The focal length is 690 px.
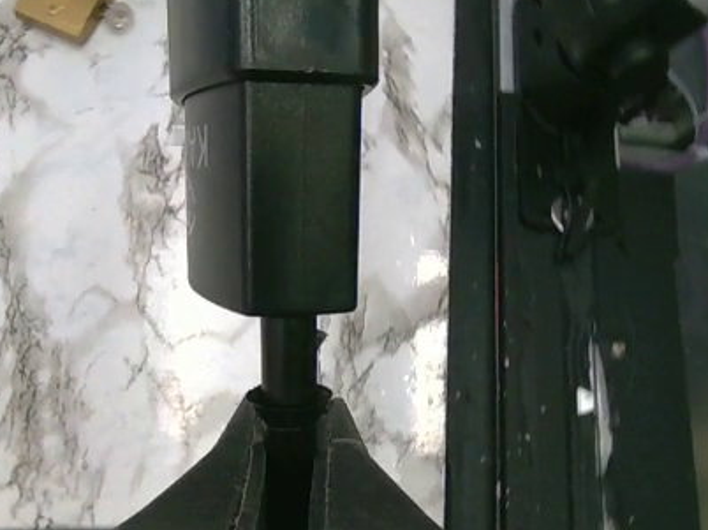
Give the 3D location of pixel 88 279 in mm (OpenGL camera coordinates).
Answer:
(-168, -9, -431)

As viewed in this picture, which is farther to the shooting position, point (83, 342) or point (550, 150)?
point (550, 150)

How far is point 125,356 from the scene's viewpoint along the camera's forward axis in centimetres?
41.5

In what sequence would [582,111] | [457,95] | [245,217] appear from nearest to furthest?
[245,217] < [582,111] < [457,95]

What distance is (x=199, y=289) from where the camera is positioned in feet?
0.34

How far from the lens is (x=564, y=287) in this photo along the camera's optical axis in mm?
471

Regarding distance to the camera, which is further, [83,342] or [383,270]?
[383,270]

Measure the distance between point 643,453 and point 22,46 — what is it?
50.1 cm

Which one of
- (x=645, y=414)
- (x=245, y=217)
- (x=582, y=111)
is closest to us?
(x=245, y=217)

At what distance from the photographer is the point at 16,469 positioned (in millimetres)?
382

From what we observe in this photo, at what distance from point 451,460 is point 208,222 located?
0.35 meters

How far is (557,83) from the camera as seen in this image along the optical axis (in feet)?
1.58

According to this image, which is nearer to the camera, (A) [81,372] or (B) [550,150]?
(A) [81,372]

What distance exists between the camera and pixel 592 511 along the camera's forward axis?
415 mm

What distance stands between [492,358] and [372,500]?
37.4 cm

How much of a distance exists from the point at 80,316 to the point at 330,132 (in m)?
0.37

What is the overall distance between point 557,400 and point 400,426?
0.343 feet

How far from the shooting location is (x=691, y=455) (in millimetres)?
436

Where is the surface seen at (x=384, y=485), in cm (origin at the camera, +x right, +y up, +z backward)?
(0.4, -3.1, -9.4)

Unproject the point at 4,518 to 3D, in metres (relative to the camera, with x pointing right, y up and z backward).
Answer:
(-0.198, -0.143, -0.371)

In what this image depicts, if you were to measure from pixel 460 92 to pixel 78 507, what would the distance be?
384 mm

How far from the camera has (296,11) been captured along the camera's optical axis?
0.291 ft

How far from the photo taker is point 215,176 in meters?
0.10
